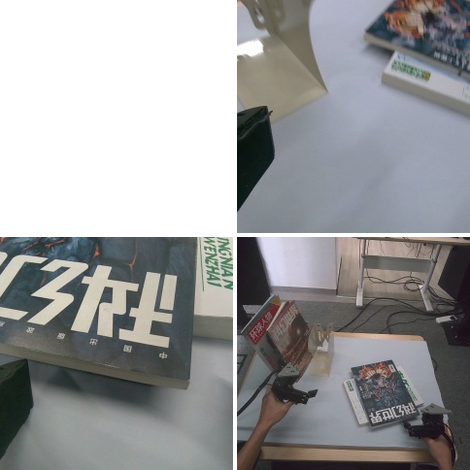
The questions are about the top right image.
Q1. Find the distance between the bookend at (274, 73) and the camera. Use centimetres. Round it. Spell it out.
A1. twenty-six centimetres

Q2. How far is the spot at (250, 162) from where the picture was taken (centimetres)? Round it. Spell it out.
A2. seven centimetres

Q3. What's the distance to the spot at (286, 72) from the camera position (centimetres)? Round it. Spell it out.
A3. twenty-six centimetres

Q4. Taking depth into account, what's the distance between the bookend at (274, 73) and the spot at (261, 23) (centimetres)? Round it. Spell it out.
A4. eight centimetres

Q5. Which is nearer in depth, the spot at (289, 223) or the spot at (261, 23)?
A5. the spot at (289, 223)

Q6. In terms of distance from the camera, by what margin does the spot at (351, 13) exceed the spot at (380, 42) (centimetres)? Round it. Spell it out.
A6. seven centimetres

